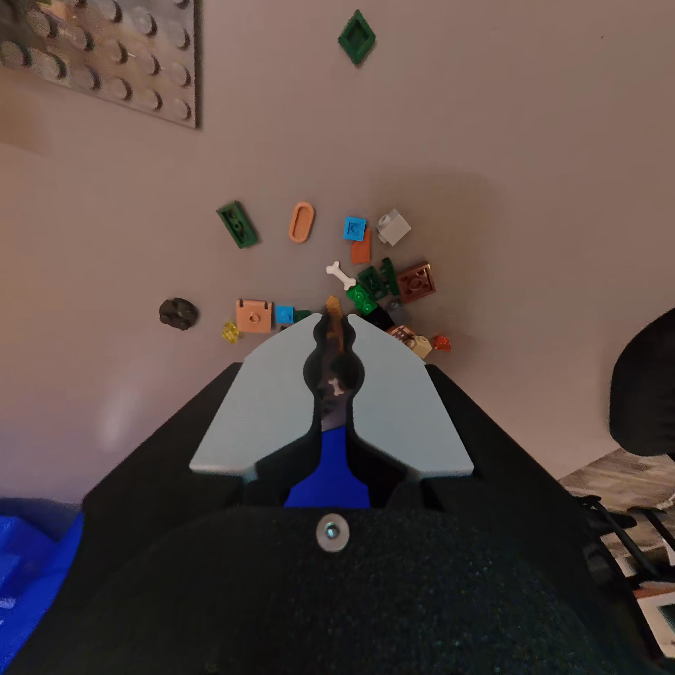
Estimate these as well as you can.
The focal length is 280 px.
The spot at (625, 205) appears at a camera distance of 120 mm.
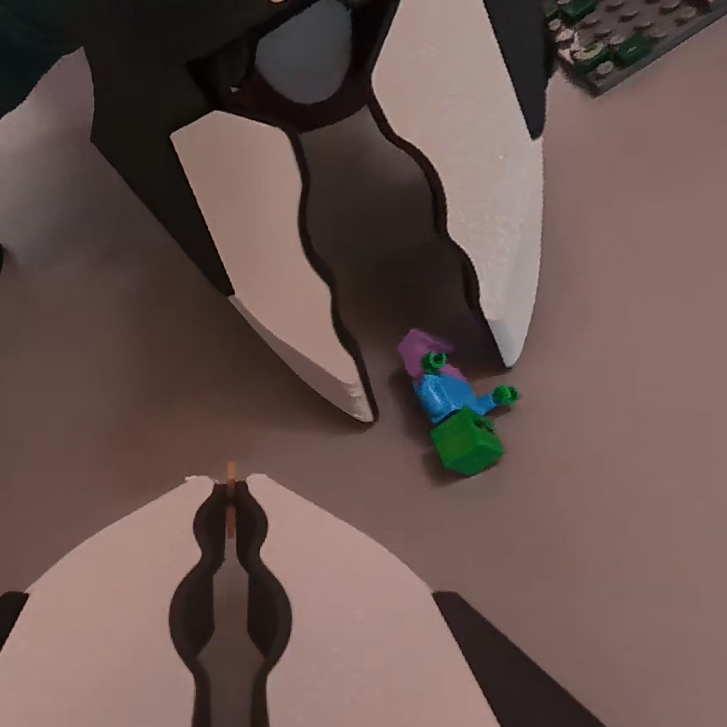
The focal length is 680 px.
The spot at (76, 327) appears at a camera distance of 301 mm.
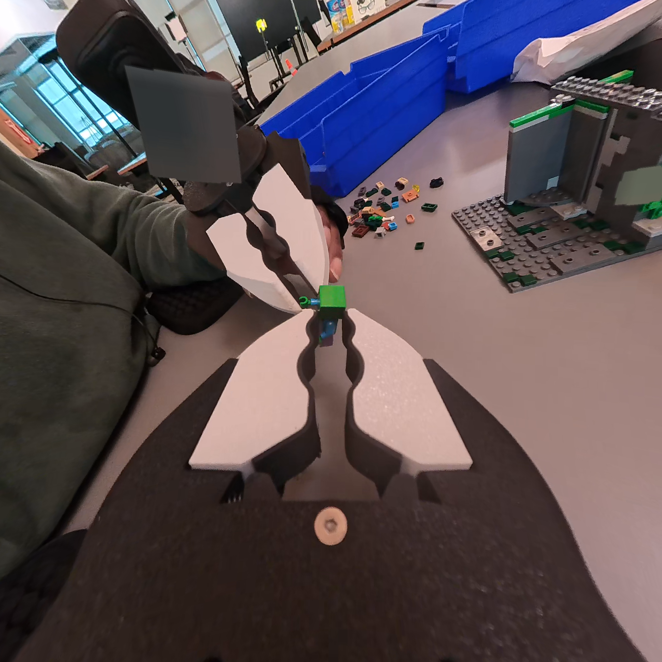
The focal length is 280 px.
The spot at (603, 447) appears at a camera distance of 134 mm.
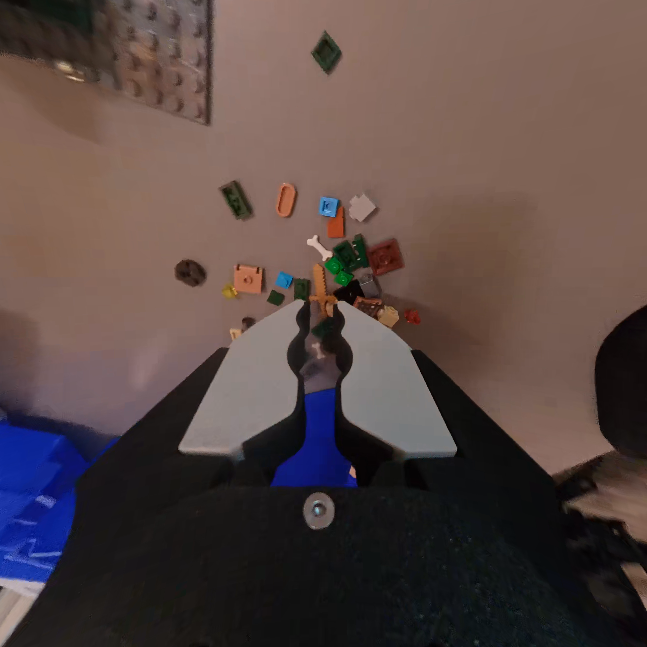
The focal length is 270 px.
The spot at (523, 557) appears at a camera distance of 47 mm.
